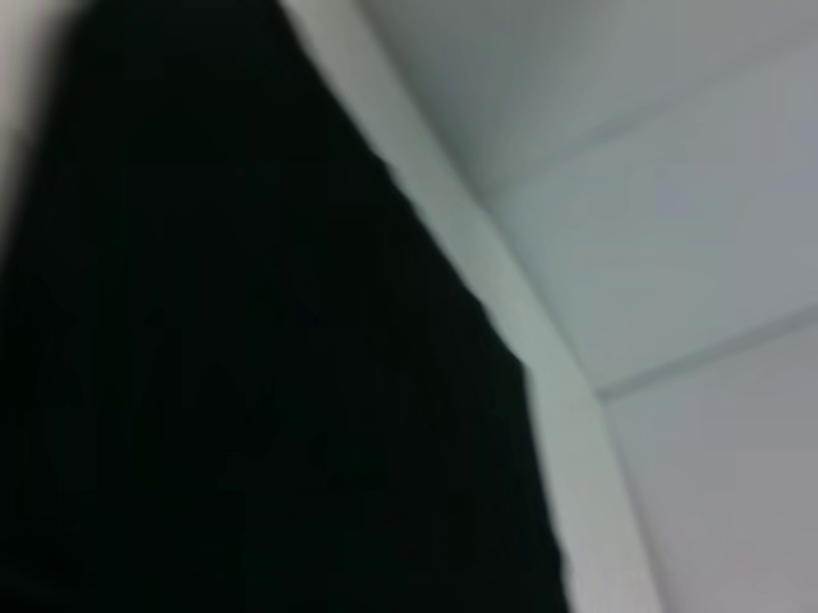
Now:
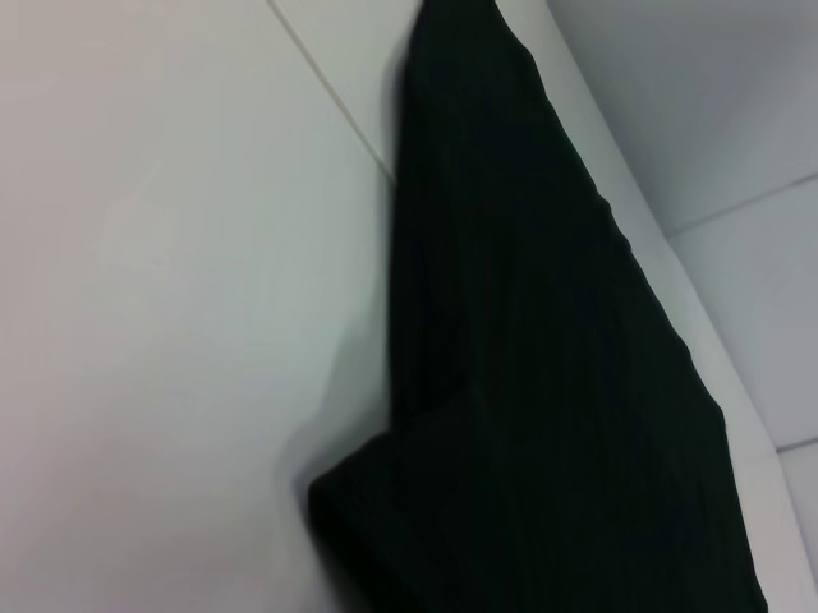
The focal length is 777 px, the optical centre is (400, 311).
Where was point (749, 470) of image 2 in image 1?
[561, 420]
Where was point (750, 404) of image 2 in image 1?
[569, 354]
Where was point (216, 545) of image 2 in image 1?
out of view
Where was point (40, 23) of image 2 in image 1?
out of view
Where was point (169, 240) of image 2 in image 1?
out of view
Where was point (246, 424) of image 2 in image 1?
out of view
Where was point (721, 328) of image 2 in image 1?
[536, 282]
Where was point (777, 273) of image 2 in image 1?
[583, 224]
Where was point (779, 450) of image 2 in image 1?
[600, 396]
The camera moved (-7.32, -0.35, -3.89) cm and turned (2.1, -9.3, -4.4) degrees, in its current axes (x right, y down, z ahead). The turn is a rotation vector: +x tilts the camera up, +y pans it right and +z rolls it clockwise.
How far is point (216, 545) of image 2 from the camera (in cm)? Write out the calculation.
Match in image 1: out of view, so can't triangulate
Depth ~ 16.3 cm
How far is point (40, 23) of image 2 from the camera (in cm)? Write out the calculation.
Match in image 1: out of view, so can't triangulate
Depth ~ 17.2 cm
